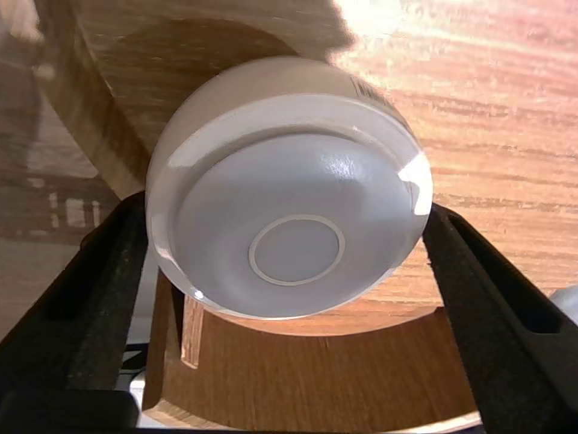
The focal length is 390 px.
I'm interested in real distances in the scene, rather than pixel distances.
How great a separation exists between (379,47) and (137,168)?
101 millimetres

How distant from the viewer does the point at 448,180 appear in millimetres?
186

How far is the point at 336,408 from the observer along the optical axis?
36.7 cm

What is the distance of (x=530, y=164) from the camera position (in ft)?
0.61

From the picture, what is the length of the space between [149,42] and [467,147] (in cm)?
13.5

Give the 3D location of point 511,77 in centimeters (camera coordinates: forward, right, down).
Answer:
(16.0, 8.6, -5.4)

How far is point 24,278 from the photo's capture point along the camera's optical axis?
99.6 centimetres

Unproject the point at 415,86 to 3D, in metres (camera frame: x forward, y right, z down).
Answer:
(0.157, 0.049, -0.050)

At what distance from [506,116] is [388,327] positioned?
0.32 meters

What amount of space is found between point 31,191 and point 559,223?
3.213ft

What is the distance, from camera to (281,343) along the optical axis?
40.5 cm

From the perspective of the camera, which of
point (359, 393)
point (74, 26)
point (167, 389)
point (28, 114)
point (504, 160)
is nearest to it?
point (74, 26)

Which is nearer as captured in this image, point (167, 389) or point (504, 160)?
point (504, 160)

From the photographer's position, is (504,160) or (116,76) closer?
(116,76)

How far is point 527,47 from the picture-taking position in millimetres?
154

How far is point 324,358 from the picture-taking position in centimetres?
40.7

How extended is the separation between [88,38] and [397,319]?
0.40 m

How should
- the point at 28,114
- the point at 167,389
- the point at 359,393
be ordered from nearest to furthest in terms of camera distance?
1. the point at 167,389
2. the point at 359,393
3. the point at 28,114

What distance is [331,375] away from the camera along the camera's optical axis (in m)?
0.39

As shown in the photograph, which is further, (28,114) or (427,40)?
(28,114)

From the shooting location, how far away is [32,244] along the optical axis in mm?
946

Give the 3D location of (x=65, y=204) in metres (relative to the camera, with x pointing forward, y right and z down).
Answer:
(0.896, -0.527, -0.029)
